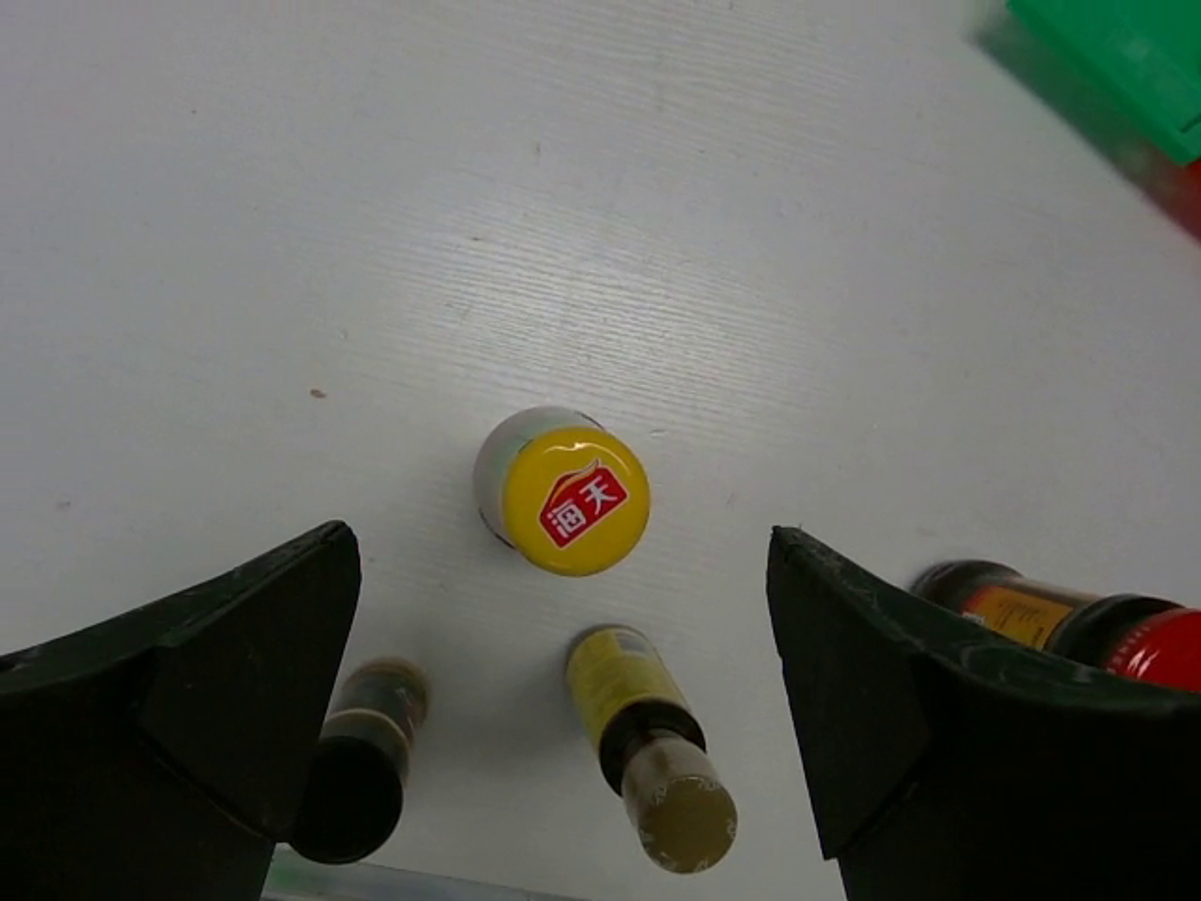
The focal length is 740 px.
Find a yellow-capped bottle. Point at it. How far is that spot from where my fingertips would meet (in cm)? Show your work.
Where the fingertips would meet: at (559, 540), depth ≈ 14.9 cm
Yellow-capped bottle: at (560, 487), depth ≈ 15.7 cm
Ahead = object depth - fingertip depth = 15.7 - 14.9 = 0.8 cm
Right of the fingertips ≈ 0.0 cm
Down from the fingertips ≈ -1.0 cm
Total distance = √(ahead² + right² + down²) = √(0.8² + 0.0² + (-1.0)²) = 1.3 cm
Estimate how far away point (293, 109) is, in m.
0.331
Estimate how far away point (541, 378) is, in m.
0.344
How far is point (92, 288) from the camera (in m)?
0.322
